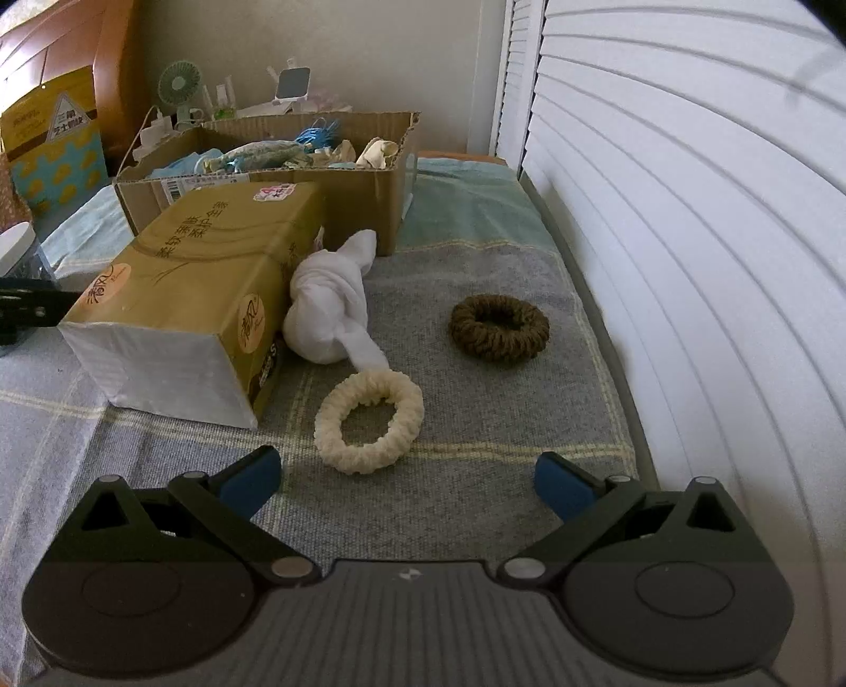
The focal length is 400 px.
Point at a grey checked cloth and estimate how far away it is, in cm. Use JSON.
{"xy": [476, 502], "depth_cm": 14.2}
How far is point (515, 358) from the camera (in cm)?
17.7
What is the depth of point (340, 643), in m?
0.039
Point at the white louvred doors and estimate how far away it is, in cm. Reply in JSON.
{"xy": [688, 212], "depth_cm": 13.9}
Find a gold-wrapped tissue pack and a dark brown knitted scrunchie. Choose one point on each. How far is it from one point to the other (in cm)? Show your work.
Gold-wrapped tissue pack: at (196, 296), depth ≈ 13.3 cm
Dark brown knitted scrunchie: at (498, 328), depth ≈ 17.8 cm
Difference in the image plane ≈ 12.2 cm
Depth difference = 17.8 − 13.3 = 4.5 cm
Total distance = √(difference in the image plane² + depth difference²) = √(12.2² + 4.5²) = 13.0 cm
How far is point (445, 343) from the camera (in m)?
0.192
